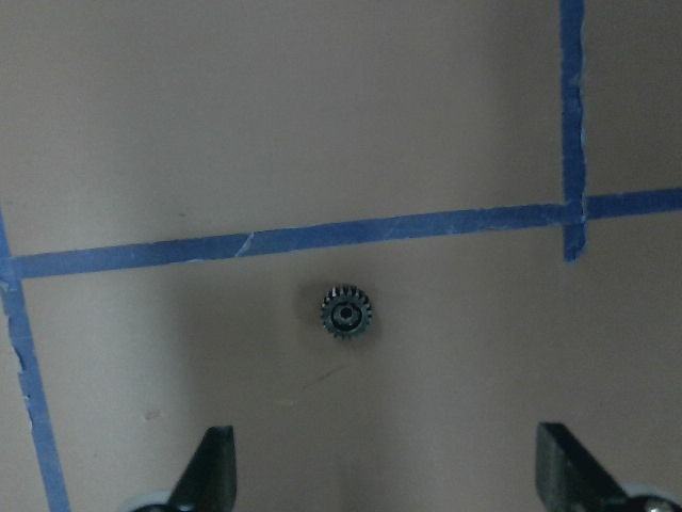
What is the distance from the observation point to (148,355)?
21.8cm

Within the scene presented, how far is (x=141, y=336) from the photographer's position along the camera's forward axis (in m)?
0.216

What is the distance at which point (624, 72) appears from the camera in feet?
0.650

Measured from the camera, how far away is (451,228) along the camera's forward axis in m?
0.209

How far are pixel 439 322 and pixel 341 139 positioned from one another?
0.089 meters

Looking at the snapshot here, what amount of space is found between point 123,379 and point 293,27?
0.546 feet

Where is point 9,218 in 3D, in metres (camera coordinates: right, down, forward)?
(-0.140, -0.017, 0.206)

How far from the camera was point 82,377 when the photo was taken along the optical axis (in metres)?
0.219

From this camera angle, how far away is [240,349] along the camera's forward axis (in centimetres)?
21.8

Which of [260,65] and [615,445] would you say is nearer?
[260,65]

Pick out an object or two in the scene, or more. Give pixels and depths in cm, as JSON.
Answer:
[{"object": "small black bearing gear", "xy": [345, 314], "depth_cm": 21.2}]

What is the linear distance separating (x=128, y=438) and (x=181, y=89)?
0.512 ft

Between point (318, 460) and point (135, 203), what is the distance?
0.140m

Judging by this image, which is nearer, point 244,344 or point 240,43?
point 240,43

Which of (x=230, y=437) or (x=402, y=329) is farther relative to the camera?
(x=402, y=329)

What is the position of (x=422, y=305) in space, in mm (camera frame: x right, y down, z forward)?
(34, 21, 215)

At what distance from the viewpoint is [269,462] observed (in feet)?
0.747

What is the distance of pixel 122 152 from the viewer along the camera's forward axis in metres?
0.202
